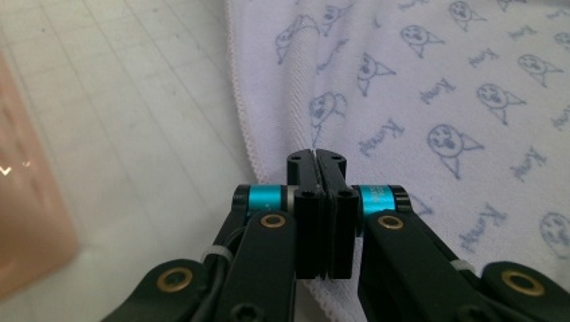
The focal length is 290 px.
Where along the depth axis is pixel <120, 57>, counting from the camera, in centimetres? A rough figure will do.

14

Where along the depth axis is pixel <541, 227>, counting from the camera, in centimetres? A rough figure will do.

12

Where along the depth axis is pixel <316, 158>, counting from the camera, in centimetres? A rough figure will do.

10

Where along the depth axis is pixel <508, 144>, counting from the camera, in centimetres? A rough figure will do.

16

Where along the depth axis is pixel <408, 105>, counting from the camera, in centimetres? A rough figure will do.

16

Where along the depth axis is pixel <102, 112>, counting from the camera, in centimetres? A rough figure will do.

13

